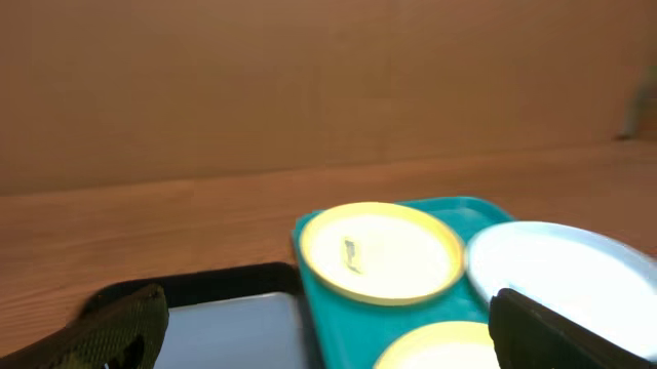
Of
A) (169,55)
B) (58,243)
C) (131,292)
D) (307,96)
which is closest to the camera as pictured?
(131,292)

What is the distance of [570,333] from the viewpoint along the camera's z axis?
0.07m

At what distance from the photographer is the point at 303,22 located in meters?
0.54

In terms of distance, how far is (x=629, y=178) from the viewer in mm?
632

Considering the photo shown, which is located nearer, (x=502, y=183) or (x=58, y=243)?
(x=58, y=243)

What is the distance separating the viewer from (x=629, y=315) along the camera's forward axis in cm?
31.8

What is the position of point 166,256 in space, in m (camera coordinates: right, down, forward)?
(-0.193, 0.084, 0.393)

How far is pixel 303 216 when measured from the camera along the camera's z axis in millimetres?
454

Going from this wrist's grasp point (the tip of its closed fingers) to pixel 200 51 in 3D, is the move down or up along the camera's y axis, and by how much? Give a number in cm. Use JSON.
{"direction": "up", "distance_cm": 24.3}

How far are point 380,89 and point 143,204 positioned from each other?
447 mm

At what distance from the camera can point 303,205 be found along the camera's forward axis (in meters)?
0.51

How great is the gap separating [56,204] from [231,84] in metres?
0.32

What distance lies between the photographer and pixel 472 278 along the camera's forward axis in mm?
350

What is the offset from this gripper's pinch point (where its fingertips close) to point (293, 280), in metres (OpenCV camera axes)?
(-0.036, 0.061, 0.237)

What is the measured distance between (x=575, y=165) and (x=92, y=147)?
909mm

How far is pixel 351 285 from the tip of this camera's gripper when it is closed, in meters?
0.27

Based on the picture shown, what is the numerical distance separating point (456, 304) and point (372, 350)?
0.10 metres

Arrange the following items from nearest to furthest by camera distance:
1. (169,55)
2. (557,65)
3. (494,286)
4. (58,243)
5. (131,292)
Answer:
(131,292) → (494,286) → (58,243) → (169,55) → (557,65)

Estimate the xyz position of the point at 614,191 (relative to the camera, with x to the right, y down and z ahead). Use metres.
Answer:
(0.503, 0.010, 0.584)

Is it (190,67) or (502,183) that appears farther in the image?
(502,183)

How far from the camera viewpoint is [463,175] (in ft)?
2.06

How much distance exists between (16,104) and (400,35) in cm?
61.0

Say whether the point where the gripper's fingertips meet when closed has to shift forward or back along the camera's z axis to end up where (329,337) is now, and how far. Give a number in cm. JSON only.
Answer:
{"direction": "forward", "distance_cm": 19.7}

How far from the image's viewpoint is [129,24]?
477 mm

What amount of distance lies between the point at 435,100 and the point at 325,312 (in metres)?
0.50

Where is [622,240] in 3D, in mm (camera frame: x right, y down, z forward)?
(396, 74, 447)

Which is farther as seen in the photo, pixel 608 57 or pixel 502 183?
pixel 608 57
